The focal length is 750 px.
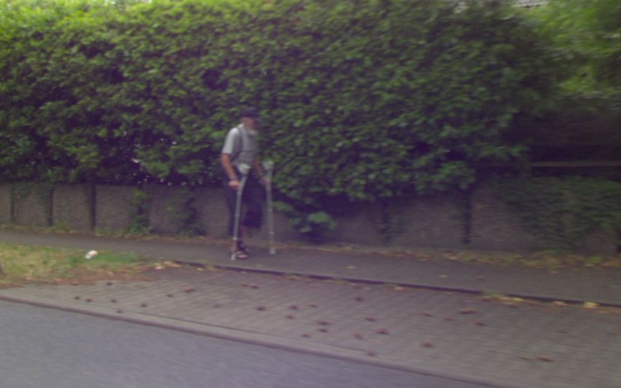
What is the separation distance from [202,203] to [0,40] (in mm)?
4710

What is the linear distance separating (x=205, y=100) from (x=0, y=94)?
4229mm

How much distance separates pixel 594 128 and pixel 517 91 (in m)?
0.86

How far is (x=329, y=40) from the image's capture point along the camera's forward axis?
8.77 m

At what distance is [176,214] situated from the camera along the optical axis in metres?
10.7

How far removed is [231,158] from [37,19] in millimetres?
5317

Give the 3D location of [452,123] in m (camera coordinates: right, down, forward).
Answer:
(1.55, -0.76, 8.41)

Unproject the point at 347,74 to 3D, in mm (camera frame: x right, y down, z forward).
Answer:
(421, -1360, 8753)

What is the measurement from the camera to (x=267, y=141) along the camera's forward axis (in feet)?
30.9

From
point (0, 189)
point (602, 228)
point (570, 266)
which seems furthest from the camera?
point (0, 189)

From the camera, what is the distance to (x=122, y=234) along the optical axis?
1070 cm

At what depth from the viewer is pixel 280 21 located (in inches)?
358

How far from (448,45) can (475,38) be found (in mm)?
308

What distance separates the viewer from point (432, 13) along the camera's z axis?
331 inches

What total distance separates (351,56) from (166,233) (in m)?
3.72

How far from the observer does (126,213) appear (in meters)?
11.2

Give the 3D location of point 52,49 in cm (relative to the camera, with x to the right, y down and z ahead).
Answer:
(-408, -223, 1139)

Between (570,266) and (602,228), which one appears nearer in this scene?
(570,266)

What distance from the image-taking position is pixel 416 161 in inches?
341

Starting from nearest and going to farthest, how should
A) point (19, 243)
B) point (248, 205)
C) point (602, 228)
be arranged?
point (602, 228)
point (248, 205)
point (19, 243)

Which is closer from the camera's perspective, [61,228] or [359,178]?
[359,178]

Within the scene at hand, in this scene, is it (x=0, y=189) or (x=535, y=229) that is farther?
(x=0, y=189)

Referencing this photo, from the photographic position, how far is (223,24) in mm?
9619
